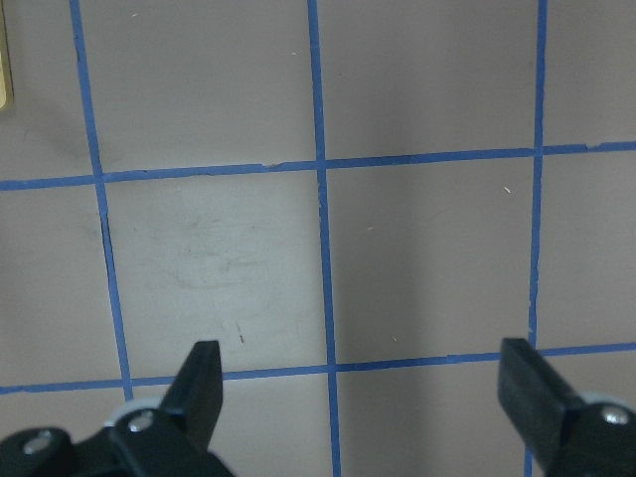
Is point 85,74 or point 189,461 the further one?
point 85,74

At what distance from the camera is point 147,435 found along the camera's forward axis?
95 mm

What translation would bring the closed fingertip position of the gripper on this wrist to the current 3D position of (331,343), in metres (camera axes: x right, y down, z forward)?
(-0.005, 0.084, 0.377)

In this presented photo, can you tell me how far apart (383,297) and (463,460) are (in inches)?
9.26

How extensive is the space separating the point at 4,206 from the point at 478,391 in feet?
1.872

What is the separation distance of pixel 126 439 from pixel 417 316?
46.7 cm

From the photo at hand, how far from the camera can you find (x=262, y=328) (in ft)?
1.737

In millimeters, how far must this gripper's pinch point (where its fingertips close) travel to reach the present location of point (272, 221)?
359

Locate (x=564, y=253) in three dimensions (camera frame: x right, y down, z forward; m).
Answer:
(0.271, 0.020, 0.527)

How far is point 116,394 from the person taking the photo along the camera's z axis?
538 millimetres

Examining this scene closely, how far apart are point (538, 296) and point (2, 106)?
608 mm

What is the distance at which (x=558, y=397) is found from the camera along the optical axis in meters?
0.109

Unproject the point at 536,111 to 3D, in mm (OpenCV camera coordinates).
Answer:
(224, -134, 497)

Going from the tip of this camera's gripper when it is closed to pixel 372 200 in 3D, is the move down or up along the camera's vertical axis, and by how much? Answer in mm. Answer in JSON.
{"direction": "up", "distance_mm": 78}

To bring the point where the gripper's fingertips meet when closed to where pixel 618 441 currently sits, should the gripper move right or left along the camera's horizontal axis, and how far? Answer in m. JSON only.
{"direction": "right", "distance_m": 0.046}

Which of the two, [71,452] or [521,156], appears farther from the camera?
[521,156]

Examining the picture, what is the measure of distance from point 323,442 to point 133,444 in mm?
512

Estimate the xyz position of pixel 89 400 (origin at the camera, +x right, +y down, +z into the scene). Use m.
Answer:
(-0.274, 0.191, 0.538)

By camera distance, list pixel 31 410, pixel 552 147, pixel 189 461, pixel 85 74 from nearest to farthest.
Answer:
pixel 189 461, pixel 85 74, pixel 552 147, pixel 31 410

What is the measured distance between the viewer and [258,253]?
51.3 cm

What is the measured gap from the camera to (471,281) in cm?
52.9

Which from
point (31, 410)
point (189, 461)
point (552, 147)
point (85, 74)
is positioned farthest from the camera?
point (31, 410)

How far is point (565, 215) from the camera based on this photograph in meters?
0.519

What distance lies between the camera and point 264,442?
1.826ft

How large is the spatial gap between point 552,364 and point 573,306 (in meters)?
0.074

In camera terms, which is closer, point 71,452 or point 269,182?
point 71,452

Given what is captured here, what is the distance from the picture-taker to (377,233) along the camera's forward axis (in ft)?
1.686
